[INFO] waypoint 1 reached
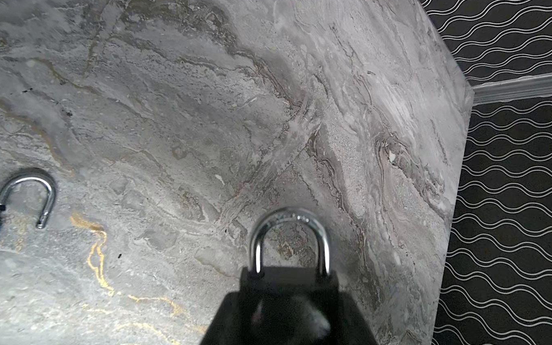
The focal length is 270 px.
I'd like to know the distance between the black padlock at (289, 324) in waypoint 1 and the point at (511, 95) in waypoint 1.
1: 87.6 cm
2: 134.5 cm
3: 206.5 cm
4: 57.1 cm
1

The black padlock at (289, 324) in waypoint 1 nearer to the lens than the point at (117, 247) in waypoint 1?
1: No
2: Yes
2

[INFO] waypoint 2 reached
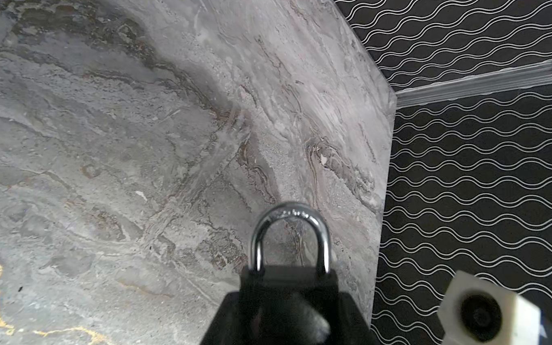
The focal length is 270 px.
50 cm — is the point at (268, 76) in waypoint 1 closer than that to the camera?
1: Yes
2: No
1

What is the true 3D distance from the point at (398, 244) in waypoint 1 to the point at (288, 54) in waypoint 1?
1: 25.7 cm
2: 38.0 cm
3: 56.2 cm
2

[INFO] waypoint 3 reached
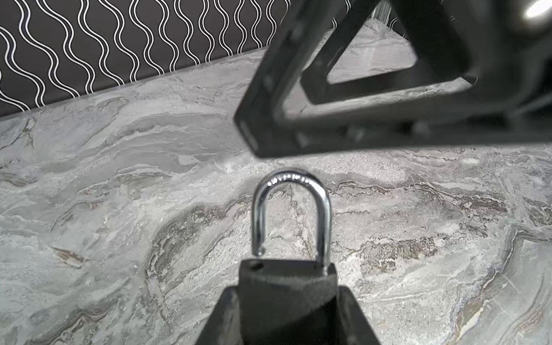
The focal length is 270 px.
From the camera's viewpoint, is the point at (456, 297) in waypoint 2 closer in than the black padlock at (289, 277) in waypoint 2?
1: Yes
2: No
2

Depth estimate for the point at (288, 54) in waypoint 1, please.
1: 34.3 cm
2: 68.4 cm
1

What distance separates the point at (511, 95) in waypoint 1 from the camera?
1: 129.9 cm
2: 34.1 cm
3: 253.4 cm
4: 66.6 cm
4

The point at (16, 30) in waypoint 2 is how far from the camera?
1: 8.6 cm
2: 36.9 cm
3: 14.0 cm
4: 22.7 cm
4

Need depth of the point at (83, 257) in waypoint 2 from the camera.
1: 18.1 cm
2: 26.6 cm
2

